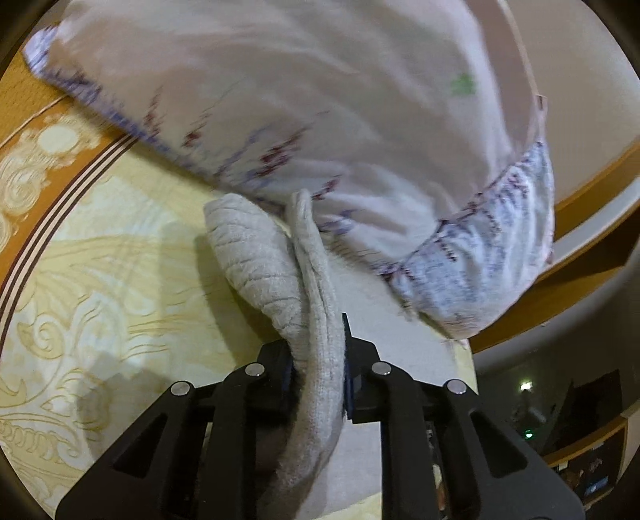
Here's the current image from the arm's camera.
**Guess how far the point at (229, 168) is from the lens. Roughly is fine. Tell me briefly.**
The depth is 18 cm.

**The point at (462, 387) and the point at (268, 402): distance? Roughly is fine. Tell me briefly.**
About 6 cm, straight-line.

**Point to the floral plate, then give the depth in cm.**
No floral plate in view, so I can't say.

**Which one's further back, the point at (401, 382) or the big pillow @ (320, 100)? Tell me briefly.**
The big pillow @ (320, 100), it's more distant.

